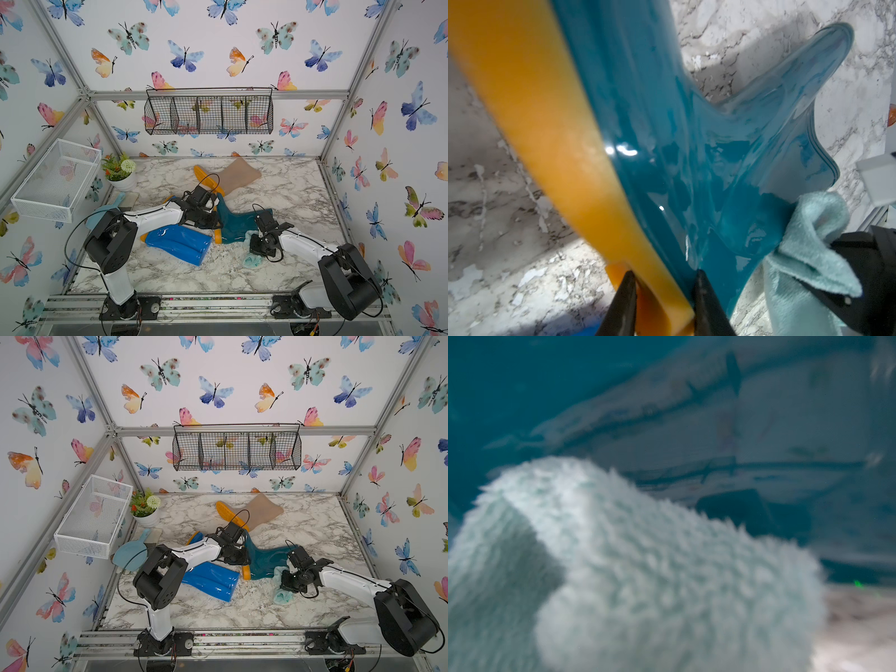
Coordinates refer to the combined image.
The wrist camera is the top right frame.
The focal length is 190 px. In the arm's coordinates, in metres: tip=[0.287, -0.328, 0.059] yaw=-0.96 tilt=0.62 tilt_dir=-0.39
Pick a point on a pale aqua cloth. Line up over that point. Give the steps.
Pale aqua cloth: at (810, 248)
Spot straight below the gripper: (626, 239)
Offset right in the image: about 0.128 m
Offset up in the image: about -0.015 m
Image right, in the arm's axes = (cos(yaw), sin(yaw)) = (cos(-0.96), sin(-0.96)) = (0.574, -0.819)
Image up, in the arm's axes = (-sin(yaw), cos(yaw)) = (0.819, 0.574)
Move = offset right * image right + offset up * image up = 0.128 * (0.574, -0.819) + (-0.015) * (0.819, 0.574) = (0.061, -0.113) m
Goal = tip + move = (0.287, -0.328) + (0.061, -0.113) = (0.348, -0.441) m
Distance to move = sqrt(0.061^2 + (-0.113)^2) = 0.128 m
Already lined up (within 0.02 m)? 0.128 >= 0.02, so no
